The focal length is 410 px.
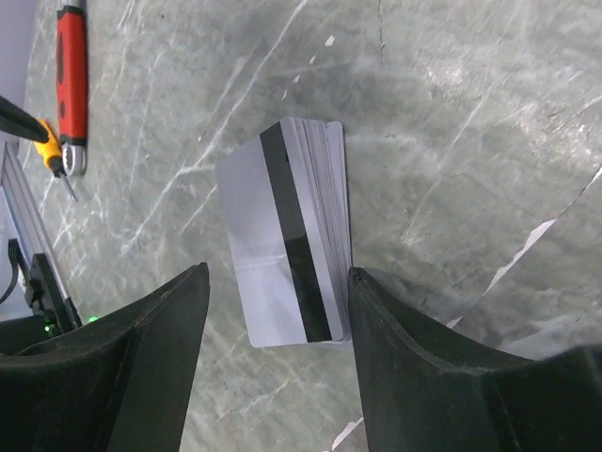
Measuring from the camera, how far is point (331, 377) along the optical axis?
16.6 centimetres

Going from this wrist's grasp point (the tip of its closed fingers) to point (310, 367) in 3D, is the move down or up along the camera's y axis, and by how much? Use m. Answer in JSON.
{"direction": "down", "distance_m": 0.042}

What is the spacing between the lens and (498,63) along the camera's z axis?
0.116 meters

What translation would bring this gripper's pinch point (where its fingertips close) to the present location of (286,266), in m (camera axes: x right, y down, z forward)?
(0.003, -0.002, 0.014)

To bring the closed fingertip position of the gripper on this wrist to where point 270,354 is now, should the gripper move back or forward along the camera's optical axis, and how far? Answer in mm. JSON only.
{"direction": "forward", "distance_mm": 43}

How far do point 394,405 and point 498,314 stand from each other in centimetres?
5.7

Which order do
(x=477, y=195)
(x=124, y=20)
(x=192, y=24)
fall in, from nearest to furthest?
(x=477, y=195)
(x=192, y=24)
(x=124, y=20)

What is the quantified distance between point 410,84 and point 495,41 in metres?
0.027

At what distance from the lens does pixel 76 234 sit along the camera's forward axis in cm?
37.0

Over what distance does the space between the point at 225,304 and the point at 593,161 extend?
0.168 metres

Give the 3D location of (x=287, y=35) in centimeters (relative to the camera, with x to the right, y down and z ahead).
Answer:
(-0.6, -8.1, 17.2)

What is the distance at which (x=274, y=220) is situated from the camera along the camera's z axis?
0.545ft

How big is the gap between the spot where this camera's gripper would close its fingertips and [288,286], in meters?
0.015

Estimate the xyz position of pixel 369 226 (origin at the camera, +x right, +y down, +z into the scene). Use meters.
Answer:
(0.025, 0.000, 0.149)

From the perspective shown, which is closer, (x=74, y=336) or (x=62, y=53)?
(x=74, y=336)

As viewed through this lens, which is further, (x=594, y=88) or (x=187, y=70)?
(x=187, y=70)

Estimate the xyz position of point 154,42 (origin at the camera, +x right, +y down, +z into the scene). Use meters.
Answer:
(-0.091, -0.114, 0.250)

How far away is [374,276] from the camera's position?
0.489ft

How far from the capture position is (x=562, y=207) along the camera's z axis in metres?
0.108

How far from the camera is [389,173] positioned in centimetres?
14.2

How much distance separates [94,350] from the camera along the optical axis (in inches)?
2.81

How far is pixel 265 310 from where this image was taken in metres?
0.174

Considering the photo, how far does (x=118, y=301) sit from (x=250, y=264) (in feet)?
0.603

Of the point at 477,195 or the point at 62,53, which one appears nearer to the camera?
the point at 477,195

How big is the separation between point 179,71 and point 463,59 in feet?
0.546

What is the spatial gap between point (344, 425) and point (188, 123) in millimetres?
172

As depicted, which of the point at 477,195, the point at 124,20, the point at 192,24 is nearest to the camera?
the point at 477,195
